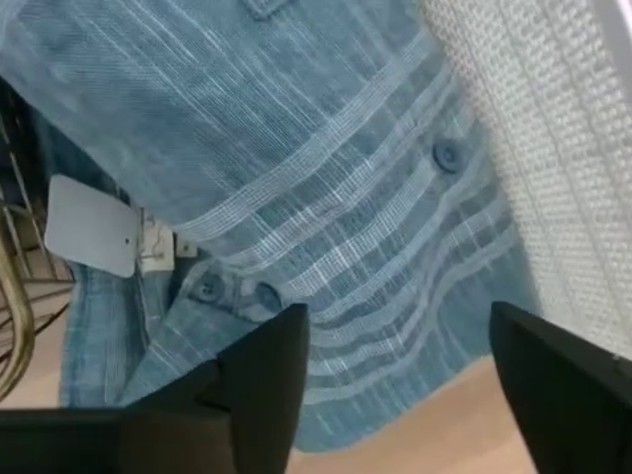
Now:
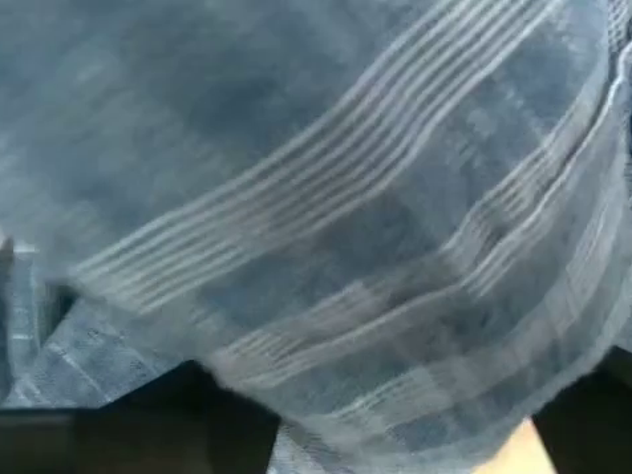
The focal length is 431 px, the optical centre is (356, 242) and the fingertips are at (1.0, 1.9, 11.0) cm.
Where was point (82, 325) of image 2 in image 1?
[182, 310]
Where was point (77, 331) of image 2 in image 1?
[179, 313]
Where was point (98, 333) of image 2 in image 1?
[190, 315]
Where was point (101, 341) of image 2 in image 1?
[192, 319]
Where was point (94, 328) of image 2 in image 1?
[188, 312]
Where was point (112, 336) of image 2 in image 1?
[198, 316]
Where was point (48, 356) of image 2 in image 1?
[165, 329]
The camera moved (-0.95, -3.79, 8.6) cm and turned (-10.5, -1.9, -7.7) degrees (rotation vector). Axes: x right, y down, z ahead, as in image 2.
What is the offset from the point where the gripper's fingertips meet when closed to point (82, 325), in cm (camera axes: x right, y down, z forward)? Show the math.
Same point in image 1: (182, 310)
Lens distortion: small
Without the rotation = (182, 310) rotated by (10.5, 1.9, 7.7) degrees = (197, 208)
Disparity in y = 208 − 325 = -117 px
Pixels from centre = 208 − 242 = -34 px
Depth = (focal length × move down − pixels from centre × move ahead) / disparity = (431 × (-3.79) − (-34) × 8.6) / (-117) = (-1633.49 − (-292.4)) / (-117) = -1341.09 / (-117) = 11.5 cm
Right of the camera = (x − centre x) × depth / focal length = (82 − 356) × 11.5 / 431 = -7.3 cm
Down from the camera = (y − centre y) × depth / focal length = (325 − 242) × 11.5 / 431 = 2.2 cm
Offset = (right, down, depth) − fingertips = (-7.3, 2.2, 11.5) − (1.0, 1.9, 11.0) = (-8.3, 0.3, 0.5) cm
Between the fingers? no
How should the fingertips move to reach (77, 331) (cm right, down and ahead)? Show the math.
Same point in image 1: (179, 313)
Lens distortion: small
Without the rotation = (179, 313) rotated by (10.5, 1.9, 7.7) degrees = (194, 210)
Disparity in y = 210 − 331 = -121 px
Pixels from centre = 210 − 242 = -32 px
Depth = (focal length × move down − pixels from centre × move ahead) / disparity = (431 × (-3.79) − (-32) × 8.6) / (-121) = (-1633.49 − (-275.2)) / (-121) = -1358.29 / (-121) = 11.2 cm
Right of the camera = (x − centre x) × depth / focal length = (77 − 356) × 11.2 / 431 = -7.3 cm
Down from the camera = (y − centre y) × depth / focal length = (331 − 242) × 11.2 / 431 = 2.3 cm
Offset = (right, down, depth) − fingertips = (-7.3, 2.3, 11.2) − (1.0, 1.9, 11.0) = (-8.3, 0.4, 0.2) cm
Between the fingers? no
